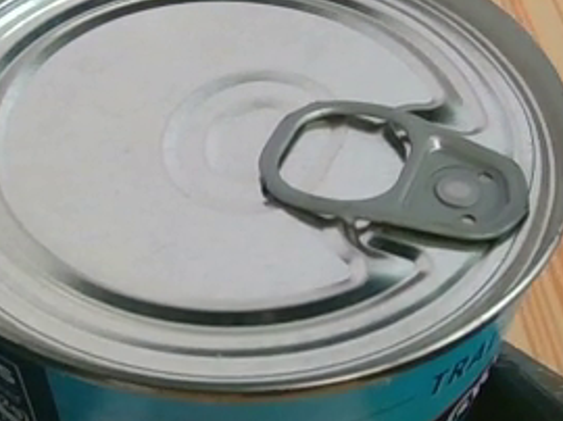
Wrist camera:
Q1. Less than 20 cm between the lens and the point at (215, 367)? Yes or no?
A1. Yes.

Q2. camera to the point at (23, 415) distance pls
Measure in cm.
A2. 8.7 cm or so.

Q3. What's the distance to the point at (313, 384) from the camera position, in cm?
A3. Its depth is about 7.6 cm.

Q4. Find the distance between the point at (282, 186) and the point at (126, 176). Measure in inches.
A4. I get 0.7 in.

